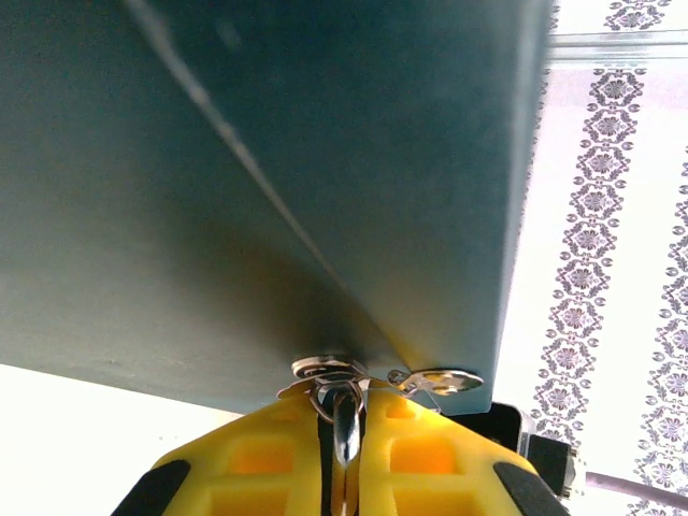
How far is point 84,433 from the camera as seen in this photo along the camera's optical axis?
135 mm

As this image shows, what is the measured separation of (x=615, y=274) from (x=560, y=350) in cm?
13.6

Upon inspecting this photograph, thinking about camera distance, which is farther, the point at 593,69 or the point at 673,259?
the point at 593,69

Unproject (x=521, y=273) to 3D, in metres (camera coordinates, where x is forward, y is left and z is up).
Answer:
(0.655, -0.287, -0.019)

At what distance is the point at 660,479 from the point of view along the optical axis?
0.552m

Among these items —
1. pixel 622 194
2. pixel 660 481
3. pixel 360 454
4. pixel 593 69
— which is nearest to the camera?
pixel 360 454

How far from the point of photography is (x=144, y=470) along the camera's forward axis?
0.162m

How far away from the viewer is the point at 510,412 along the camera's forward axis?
0.202 m

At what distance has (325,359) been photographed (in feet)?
0.272

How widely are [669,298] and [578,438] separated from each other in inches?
9.11

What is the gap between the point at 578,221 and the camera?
0.637 meters

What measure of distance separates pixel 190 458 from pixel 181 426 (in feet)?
0.418

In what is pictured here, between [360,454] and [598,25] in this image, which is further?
[598,25]

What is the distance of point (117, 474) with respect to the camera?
0.150m

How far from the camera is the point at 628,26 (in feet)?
2.016

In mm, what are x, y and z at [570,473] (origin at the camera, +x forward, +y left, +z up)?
(191, -107, -97)

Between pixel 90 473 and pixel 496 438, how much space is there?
0.170 m
